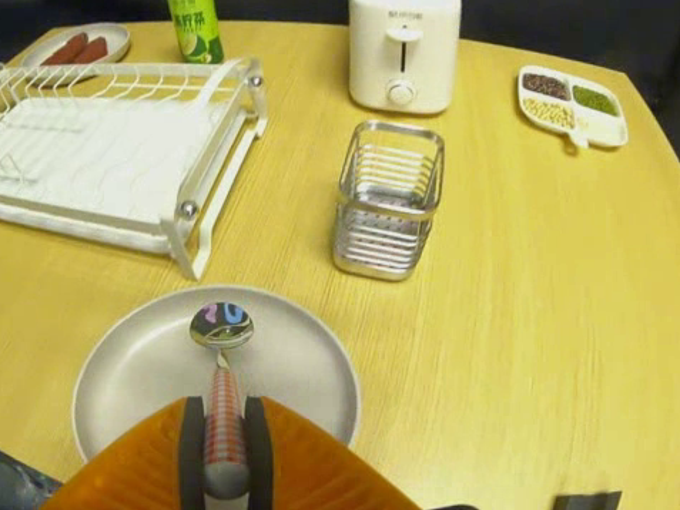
Query: farther from camera: the point at (x=381, y=490) or the point at (x=493, y=412)?
Result: The point at (x=493, y=412)
Query: Depth check: which is nearer the camera, the point at (x=482, y=117) or the plate at (x=160, y=373)?
Result: The plate at (x=160, y=373)
Query: Depth of the point at (x=156, y=324) from the viewer?
Result: Approximately 0.319 metres
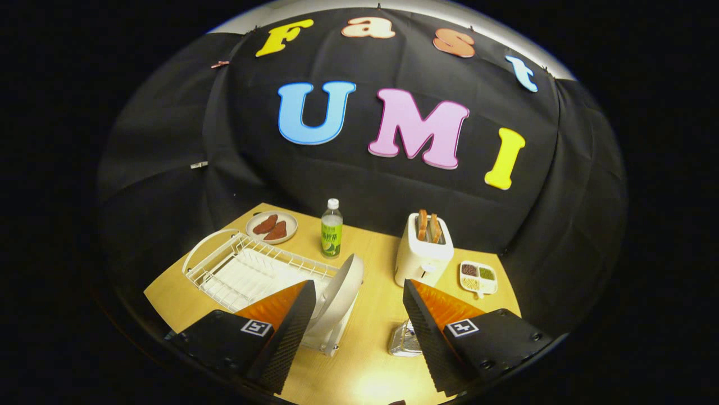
Query: farther from camera: the point at (x=265, y=154) or the point at (x=442, y=107)?
Result: The point at (x=265, y=154)
Query: Depth check: which is nearer the camera, the green label at (x=332, y=228) or the point at (x=280, y=100)?
Result: The green label at (x=332, y=228)
Query: Depth of the point at (x=354, y=176) from the viewer?
Result: Approximately 0.682 metres
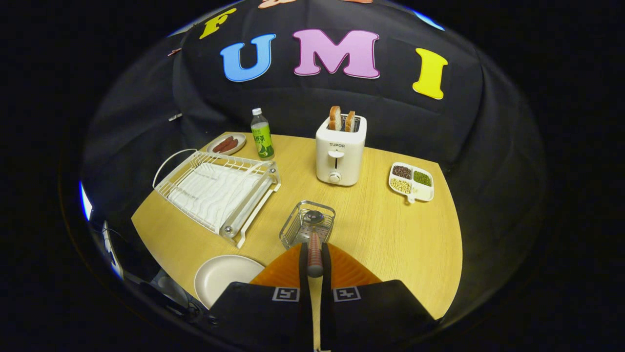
Query: farther from camera: the glossy white boxy toaster at (x=340, y=151) or the point at (x=440, y=147)?
Result: The point at (x=440, y=147)
Query: Depth of the white divided tray at (x=411, y=182) from the viewer?
Result: Approximately 0.406 metres
